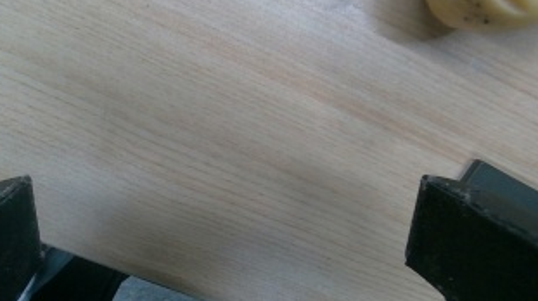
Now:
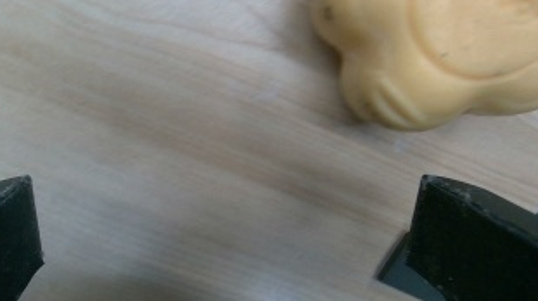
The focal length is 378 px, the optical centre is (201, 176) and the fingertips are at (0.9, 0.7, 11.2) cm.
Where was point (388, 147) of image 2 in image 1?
[462, 67]
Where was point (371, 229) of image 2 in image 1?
[436, 156]
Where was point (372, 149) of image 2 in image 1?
[446, 68]
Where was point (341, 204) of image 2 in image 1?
[409, 130]
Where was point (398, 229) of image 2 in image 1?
[465, 157]
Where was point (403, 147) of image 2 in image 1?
[479, 68]
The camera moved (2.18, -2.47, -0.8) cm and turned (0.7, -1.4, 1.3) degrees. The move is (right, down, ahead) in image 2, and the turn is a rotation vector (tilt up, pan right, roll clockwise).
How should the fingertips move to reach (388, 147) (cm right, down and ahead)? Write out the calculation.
In image 1: (462, 67)
Lens distortion: small
Without the rotation = (462, 67) rotated by (-0.7, 1.4, -1.3) degrees = (472, 64)
Shift in x = 472 − 388 = 84 px
Pixels from centre = 472 − 201 = 271 px
Depth = (focal length × move right − pixels from centre × move ahead) / shift = (378 × 2.18 − 271 × (-0.8)) / 84 = (824.04 − (-216.8)) / 84 = 1040.84 / 84 = 12.4 cm
Right of the camera = (x − centre x) × depth / focal length = (388 − 201) × 12.4 / 378 = 6.1 cm
Down from the camera = (y − centre y) × depth / focal length = (147 − 176) × 12.4 / 378 = -1.0 cm
From the fingertips = (right, down, depth) − fingertips = (6.1, -1.0, 12.4) − (0.9, 0.7, 11.2) = (5.2, -1.7, 1.2) cm
Would closing now pinch that exact spot? no
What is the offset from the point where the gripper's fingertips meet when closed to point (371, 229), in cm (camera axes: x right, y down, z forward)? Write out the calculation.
In image 1: (436, 156)
Lens distortion: small
Without the rotation = (436, 156) rotated by (-0.7, 1.4, -1.3) degrees = (448, 155)
Shift in x = 448 − 371 = 77 px
Pixels from centre = 448 − 201 = 247 px
Depth = (focal length × move right − pixels from centre × move ahead) / shift = (378 × 2.18 − 247 × (-0.8)) / 77 = (824.04 − (-197.6)) / 77 = 1021.64 / 77 = 13.3 cm
Right of the camera = (x − centre x) × depth / focal length = (371 − 201) × 13.3 / 378 = 6.0 cm
Down from the camera = (y − centre y) × depth / focal length = (229 − 176) × 13.3 / 378 = 1.9 cm
From the fingertips = (right, down, depth) − fingertips = (6.0, 1.9, 13.3) − (0.9, 0.7, 11.2) = (5.1, 1.2, 2.1) cm
Would closing now pinch that exact spot? no
